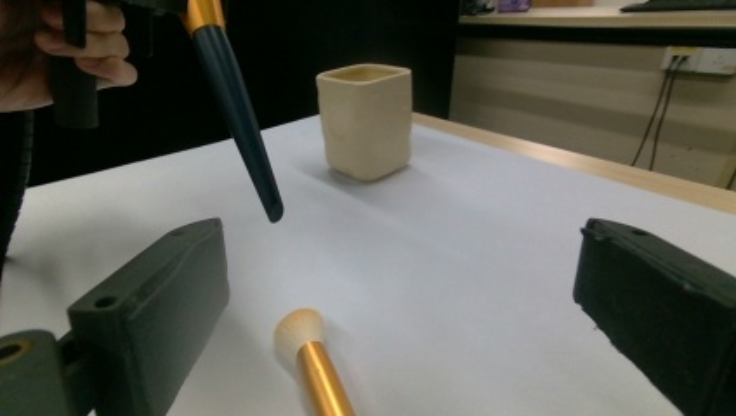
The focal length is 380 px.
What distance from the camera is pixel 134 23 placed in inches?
9.24

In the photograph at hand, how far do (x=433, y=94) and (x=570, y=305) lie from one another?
125.6 cm

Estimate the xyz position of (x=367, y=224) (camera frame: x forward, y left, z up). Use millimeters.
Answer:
(343, 0, -15)

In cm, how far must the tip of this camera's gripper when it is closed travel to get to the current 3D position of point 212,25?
14.5

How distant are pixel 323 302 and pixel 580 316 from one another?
6.50 inches

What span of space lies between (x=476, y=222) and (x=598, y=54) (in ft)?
4.171

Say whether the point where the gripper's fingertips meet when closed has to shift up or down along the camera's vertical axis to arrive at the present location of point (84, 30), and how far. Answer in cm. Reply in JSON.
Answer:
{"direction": "up", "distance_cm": 10.1}

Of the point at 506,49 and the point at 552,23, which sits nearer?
the point at 552,23

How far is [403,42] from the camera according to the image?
45.72 inches

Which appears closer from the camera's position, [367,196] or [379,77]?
[367,196]

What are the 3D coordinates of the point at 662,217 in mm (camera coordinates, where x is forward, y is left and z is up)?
(323, -255, -9)

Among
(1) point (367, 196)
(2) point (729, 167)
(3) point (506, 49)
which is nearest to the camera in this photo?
(1) point (367, 196)

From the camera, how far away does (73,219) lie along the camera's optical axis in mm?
386

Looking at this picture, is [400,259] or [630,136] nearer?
[400,259]

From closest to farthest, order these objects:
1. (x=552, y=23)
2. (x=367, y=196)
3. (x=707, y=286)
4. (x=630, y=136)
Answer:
(x=707, y=286) → (x=367, y=196) → (x=552, y=23) → (x=630, y=136)

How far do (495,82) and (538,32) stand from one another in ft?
1.604

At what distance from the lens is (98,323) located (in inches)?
2.19

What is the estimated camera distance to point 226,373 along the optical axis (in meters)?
0.214

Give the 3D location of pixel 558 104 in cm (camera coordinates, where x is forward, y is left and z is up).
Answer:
(142.0, -72.2, 38.9)

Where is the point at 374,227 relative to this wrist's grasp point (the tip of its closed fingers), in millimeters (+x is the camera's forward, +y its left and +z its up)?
(224, 3, -12)

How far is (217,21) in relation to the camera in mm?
185

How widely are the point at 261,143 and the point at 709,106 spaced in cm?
145.0

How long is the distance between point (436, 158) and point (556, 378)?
0.995 feet

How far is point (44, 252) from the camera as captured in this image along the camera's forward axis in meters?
0.334

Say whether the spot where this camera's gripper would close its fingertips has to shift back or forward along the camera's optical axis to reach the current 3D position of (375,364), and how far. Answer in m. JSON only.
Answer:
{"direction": "forward", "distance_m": 0.102}

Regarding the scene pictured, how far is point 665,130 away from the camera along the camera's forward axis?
1.219 m

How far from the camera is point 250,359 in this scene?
8.74 inches
